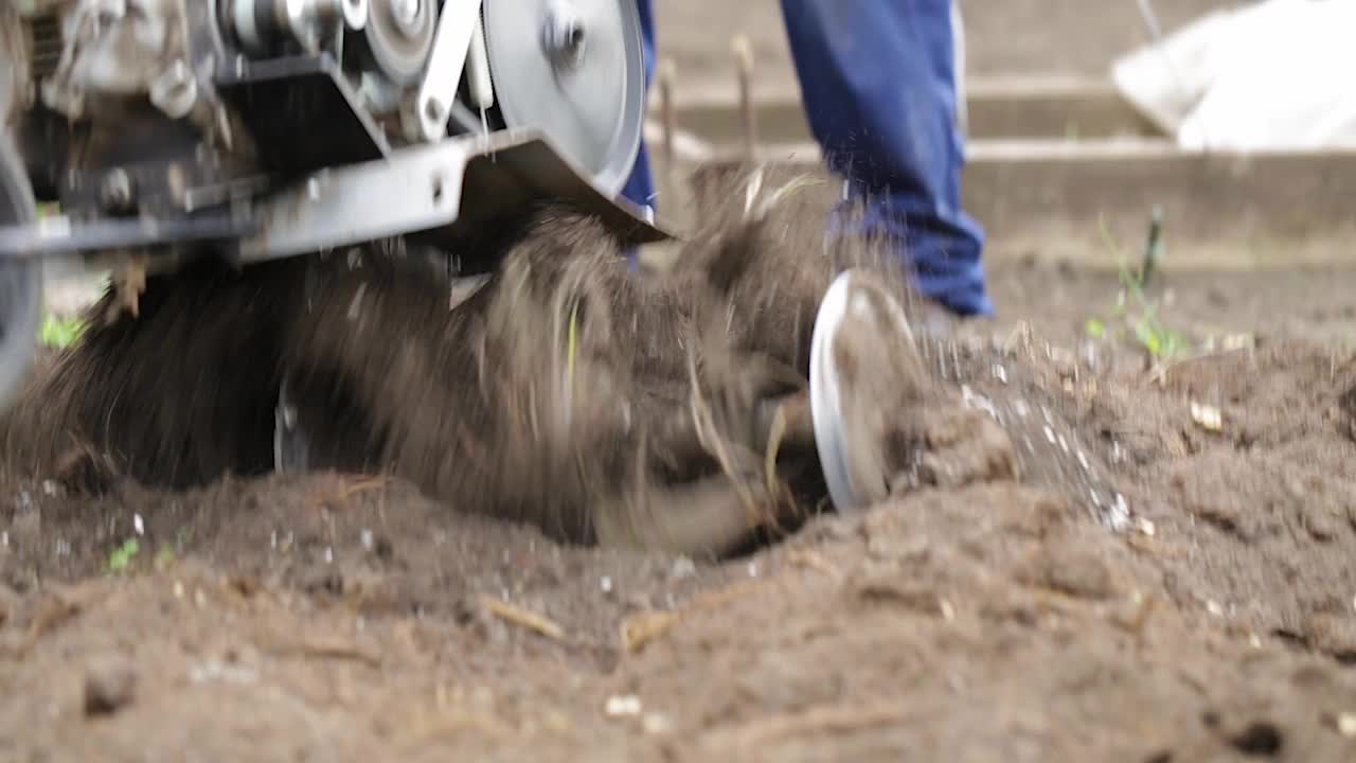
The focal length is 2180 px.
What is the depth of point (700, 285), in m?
1.852
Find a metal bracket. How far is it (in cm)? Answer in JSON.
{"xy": [434, 198], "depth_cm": 171.6}
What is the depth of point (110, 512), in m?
1.791
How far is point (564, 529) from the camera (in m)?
1.799
